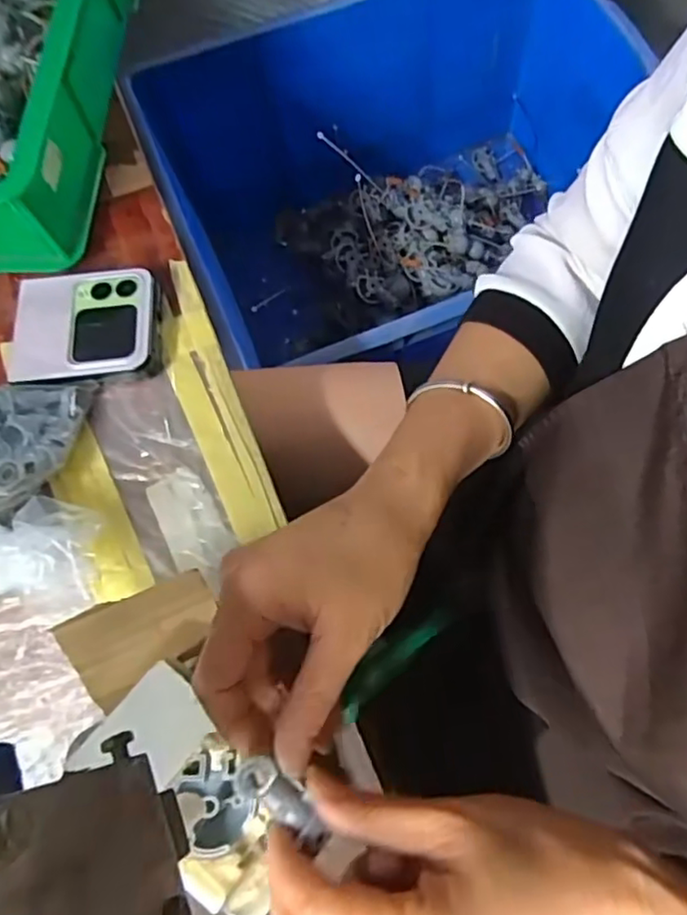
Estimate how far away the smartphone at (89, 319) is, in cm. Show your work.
Edge pixels: (13, 325), (156, 325)
True size parallel to the image plane ≈ 9.4 cm
Apparent size = 156 - 13 = 143 px
Focal length ≈ 630 px
Distance from the camera = focal length * true size / apparent size = 630 * 9.4 / 143 = 41.4 cm
